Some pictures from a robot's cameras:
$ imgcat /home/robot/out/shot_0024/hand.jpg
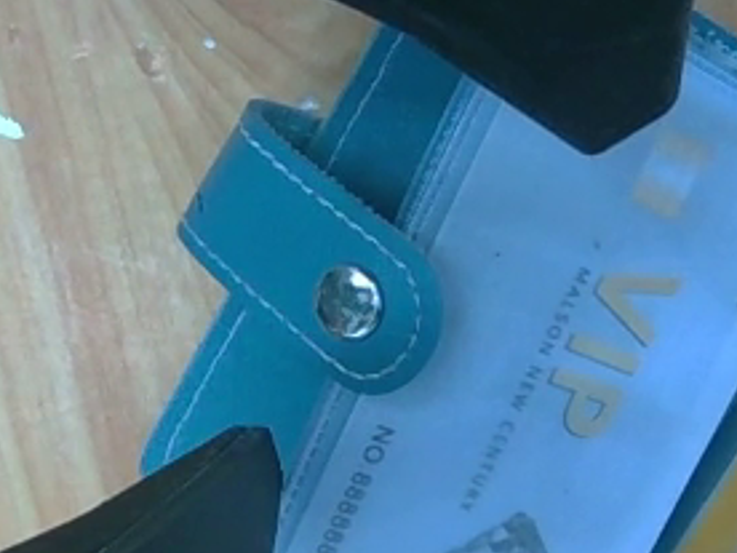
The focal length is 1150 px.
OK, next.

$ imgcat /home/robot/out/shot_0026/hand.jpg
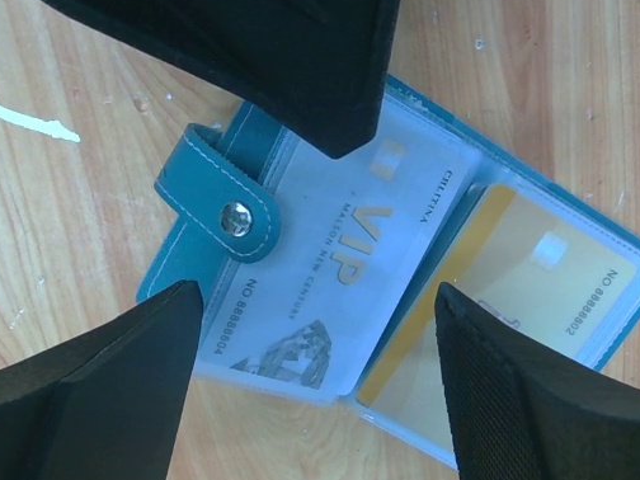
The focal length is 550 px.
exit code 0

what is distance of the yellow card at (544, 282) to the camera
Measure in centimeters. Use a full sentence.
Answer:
From the lens, the yellow card at (544, 282) is about 17.1 cm away.
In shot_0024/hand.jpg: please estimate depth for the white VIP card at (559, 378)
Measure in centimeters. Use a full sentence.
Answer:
From the lens, the white VIP card at (559, 378) is about 16.1 cm away.
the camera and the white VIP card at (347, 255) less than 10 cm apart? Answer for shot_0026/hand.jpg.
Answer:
nope
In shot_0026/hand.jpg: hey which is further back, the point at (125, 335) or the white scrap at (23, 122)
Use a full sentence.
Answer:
In terms of distance to the camera, between the point at (125, 335) and the white scrap at (23, 122) the larger belongs to the white scrap at (23, 122).
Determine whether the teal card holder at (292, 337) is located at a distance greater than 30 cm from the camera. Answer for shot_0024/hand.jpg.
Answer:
nope
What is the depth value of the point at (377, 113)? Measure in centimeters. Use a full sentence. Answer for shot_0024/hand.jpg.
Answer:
The point at (377, 113) lies at roughly 16.1 cm from the camera.
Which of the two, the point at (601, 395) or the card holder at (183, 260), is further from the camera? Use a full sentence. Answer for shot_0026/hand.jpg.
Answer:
From the camera's viewpoint, the farther of the point at (601, 395) and the card holder at (183, 260) is the card holder at (183, 260).
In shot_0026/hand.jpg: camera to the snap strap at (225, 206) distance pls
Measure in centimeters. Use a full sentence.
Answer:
The distance between the lens and the snap strap at (225, 206) is 14.7 cm.
